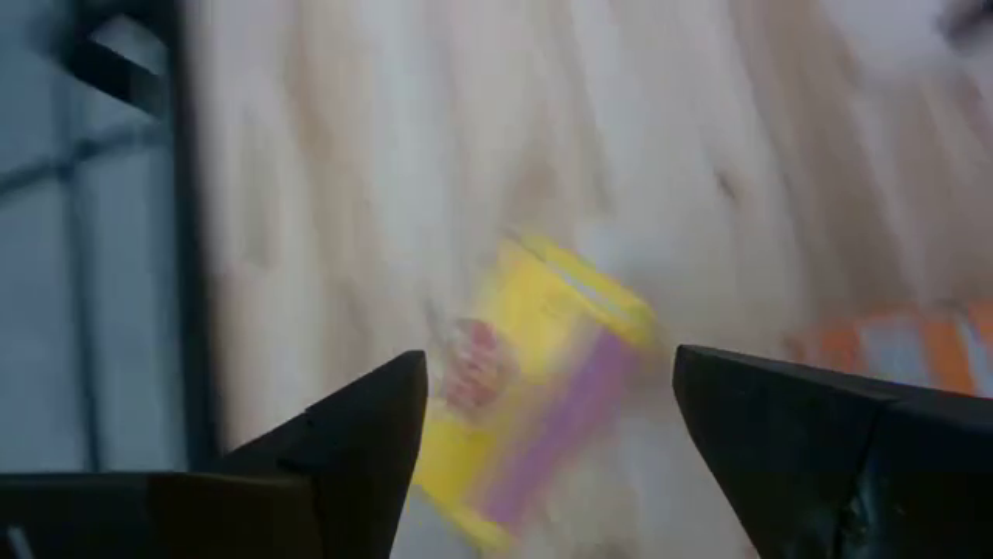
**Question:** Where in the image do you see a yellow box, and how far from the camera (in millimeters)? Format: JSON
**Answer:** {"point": [528, 373], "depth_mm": 116}

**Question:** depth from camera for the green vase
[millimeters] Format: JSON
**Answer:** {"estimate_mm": null}

